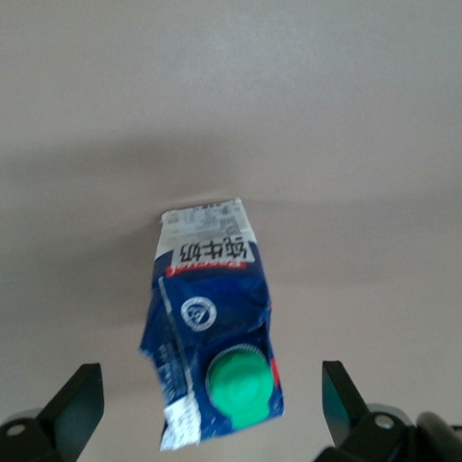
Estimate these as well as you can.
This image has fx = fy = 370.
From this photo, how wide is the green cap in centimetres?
I'd put it at 3.1 centimetres.
